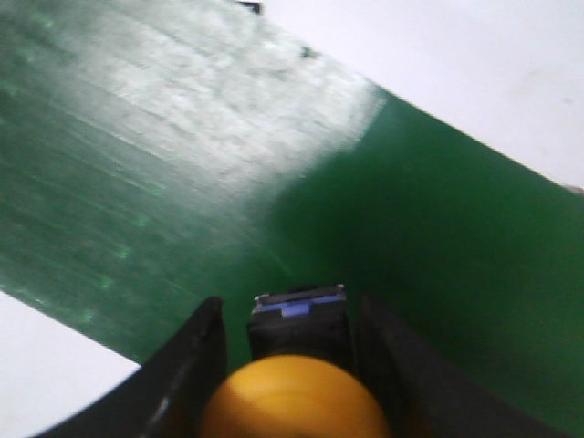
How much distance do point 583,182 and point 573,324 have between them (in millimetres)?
100

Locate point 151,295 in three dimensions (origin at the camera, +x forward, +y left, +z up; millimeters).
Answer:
(189, 58, -36)

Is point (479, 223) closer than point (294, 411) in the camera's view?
No

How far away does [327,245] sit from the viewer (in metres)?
0.19

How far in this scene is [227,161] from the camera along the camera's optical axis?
0.18 meters

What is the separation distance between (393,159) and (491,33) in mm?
121

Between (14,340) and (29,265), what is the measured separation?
0.10 m

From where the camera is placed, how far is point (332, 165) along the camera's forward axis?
184 mm

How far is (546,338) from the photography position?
0.618 feet

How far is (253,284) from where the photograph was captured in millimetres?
188

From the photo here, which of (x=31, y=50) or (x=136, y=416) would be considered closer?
(x=136, y=416)

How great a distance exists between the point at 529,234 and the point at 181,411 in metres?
0.16

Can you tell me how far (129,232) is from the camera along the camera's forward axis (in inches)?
7.36

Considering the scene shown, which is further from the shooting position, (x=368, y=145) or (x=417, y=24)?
(x=417, y=24)

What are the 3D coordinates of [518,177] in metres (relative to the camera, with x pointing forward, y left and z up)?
(0.183, -0.093, 0.012)

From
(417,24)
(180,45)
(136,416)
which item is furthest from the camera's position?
(417,24)

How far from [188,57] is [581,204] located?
16.9 cm

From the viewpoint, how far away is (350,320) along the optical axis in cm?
18.6

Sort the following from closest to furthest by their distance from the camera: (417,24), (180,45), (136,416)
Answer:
(136,416) → (180,45) → (417,24)

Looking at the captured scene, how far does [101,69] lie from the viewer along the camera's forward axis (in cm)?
18.2

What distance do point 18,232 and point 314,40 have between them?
17.3 cm

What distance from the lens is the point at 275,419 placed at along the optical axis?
0.261 feet

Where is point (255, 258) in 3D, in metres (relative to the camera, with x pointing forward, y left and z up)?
(0.187, 0.014, -0.021)
